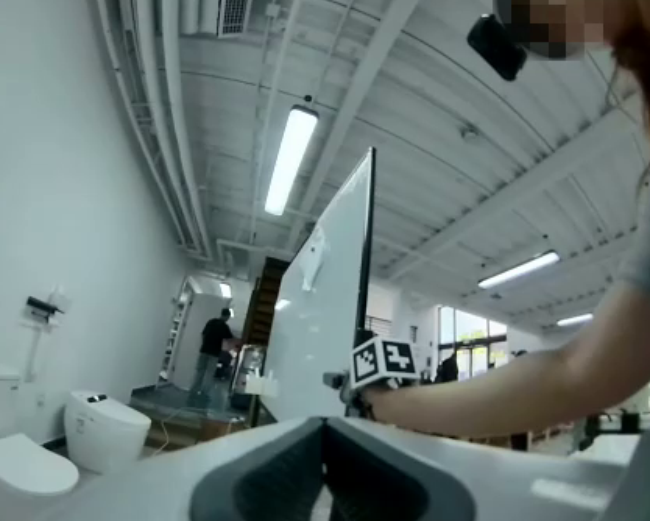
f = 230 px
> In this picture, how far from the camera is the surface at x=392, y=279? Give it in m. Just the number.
3.59
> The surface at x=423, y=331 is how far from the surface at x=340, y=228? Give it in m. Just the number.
3.36
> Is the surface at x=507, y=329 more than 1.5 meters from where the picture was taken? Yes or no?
yes
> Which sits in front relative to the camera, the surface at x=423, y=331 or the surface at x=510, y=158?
surface at x=510, y=158
